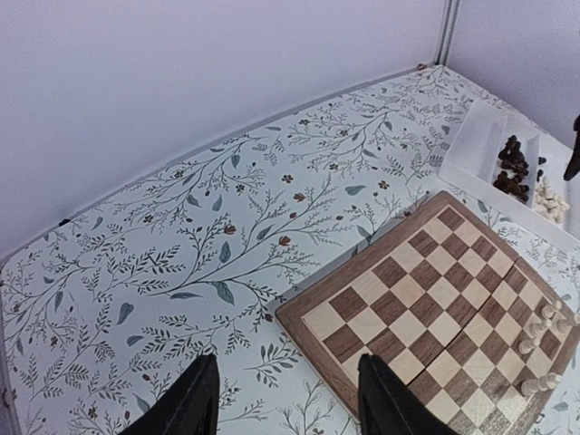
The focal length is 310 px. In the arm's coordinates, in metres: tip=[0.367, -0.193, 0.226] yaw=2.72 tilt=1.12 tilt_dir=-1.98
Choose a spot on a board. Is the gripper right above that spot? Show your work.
Board: pixel (439, 276)
Where the gripper would land: (294, 405)
Error right in the picture ≈ 0.166 m
Error up in the picture ≈ 0.125 m
Picture right, in the arm's axes = (cos(yaw), sin(yaw)) = (cos(2.72), sin(2.72)) = (-0.912, 0.409)
Picture up, in the arm's axes = (-sin(yaw), cos(yaw)) = (-0.409, -0.912)
Move = error right · picture right + error up · picture up = 0.166 · (-0.912, 0.409) + 0.125 · (-0.409, -0.912) = (-0.203, -0.046) m
New position = tip + move = (0.367, -0.193) + (-0.203, -0.046) = (0.164, -0.239) m
Length of the move = √((-0.203)² + (-0.046)²) = 0.208 m
Lined up (within 0.02 m)? 0.208 ≥ 0.02, so no
